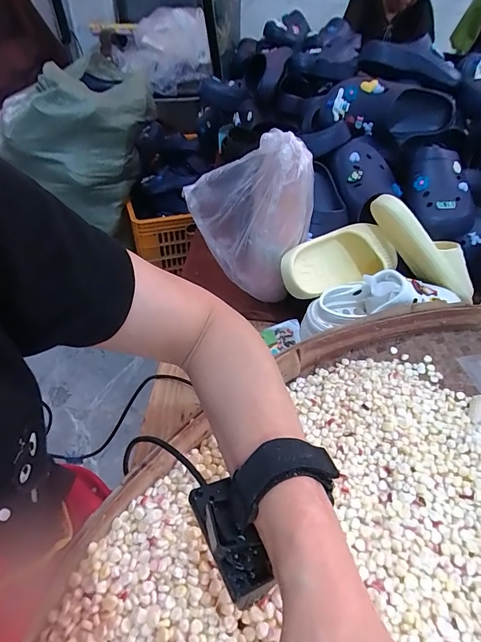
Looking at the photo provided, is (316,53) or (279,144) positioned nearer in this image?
(279,144)

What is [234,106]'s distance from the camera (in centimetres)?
107.8

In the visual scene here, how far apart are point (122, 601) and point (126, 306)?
0.256 metres

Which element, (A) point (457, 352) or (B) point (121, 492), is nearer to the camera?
(B) point (121, 492)

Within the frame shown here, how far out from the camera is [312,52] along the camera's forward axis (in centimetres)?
100.9

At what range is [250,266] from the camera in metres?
0.596

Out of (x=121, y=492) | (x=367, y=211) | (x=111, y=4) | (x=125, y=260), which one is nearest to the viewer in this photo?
(x=125, y=260)

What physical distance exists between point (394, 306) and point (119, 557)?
0.434m

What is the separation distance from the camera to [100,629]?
292 millimetres

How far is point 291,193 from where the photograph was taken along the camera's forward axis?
48.8 centimetres

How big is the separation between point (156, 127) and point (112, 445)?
126.3cm

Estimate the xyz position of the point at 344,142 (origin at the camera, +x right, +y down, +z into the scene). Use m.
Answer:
(0.219, -0.375, 0.775)

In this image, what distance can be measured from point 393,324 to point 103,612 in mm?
444

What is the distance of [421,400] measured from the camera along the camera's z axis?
0.457 meters

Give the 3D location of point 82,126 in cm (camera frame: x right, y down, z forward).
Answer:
(-46.0, -56.5, 107.3)

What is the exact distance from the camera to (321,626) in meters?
0.140

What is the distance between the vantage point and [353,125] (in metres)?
0.761

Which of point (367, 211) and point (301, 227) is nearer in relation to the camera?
point (301, 227)

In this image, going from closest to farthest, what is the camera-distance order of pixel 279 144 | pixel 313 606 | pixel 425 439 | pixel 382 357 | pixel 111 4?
pixel 313 606 < pixel 425 439 < pixel 279 144 < pixel 382 357 < pixel 111 4

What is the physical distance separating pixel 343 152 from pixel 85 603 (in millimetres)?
788

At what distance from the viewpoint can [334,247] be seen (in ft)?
1.978

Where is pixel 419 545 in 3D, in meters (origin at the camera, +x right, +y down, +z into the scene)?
(0.168, 0.210, 0.346)

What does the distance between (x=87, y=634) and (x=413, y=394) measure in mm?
408
